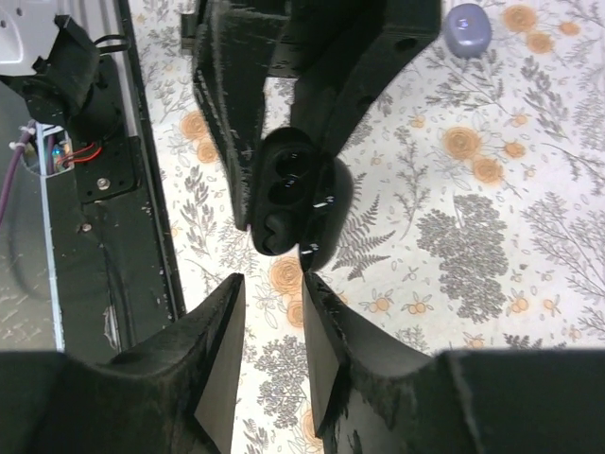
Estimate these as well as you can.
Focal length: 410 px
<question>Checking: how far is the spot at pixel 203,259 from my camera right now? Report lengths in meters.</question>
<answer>0.437 m</answer>
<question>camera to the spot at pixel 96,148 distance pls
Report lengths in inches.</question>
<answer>18.6 in</answer>
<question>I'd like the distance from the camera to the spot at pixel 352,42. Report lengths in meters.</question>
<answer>0.151 m</answer>
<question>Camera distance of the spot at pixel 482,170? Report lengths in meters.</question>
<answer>0.450 m</answer>
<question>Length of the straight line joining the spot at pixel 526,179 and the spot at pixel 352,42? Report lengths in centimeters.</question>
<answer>36.4 cm</answer>
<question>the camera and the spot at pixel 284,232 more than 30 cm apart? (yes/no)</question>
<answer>no</answer>
